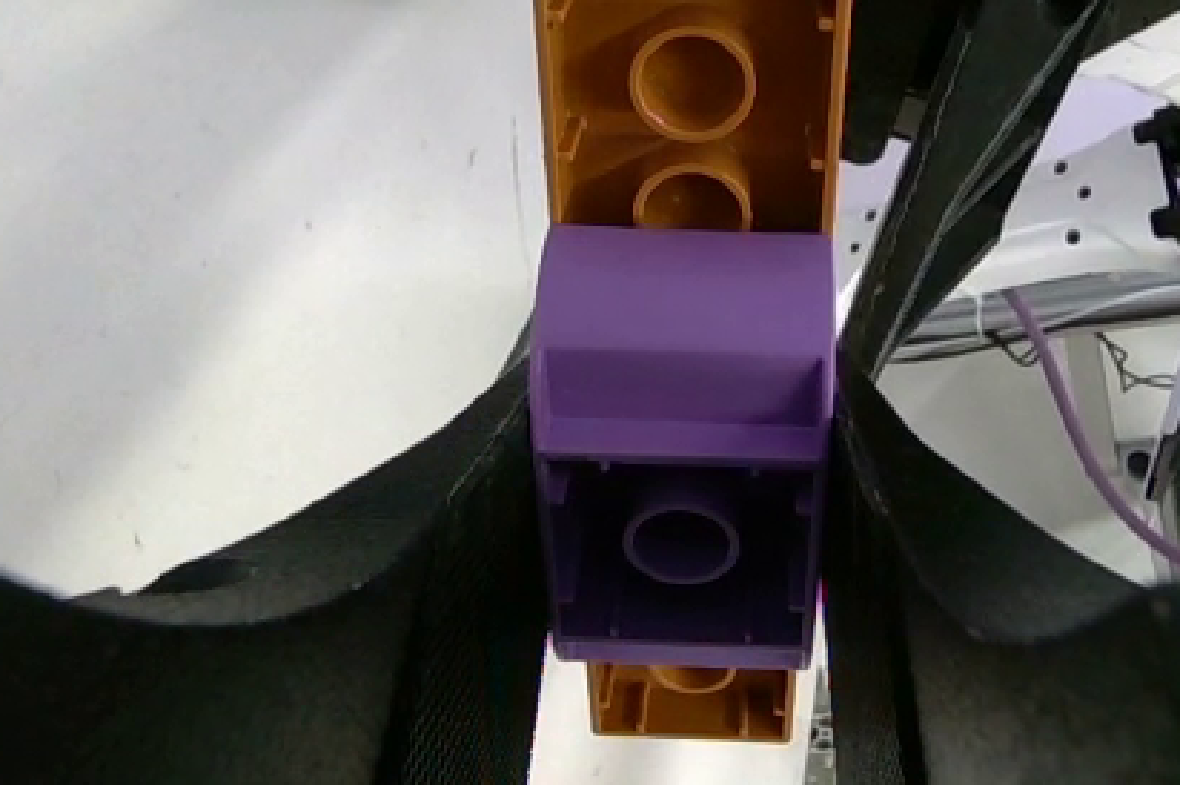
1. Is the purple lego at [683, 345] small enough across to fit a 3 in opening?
yes
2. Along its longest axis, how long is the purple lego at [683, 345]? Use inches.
2.0
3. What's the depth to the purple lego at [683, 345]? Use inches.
4.4
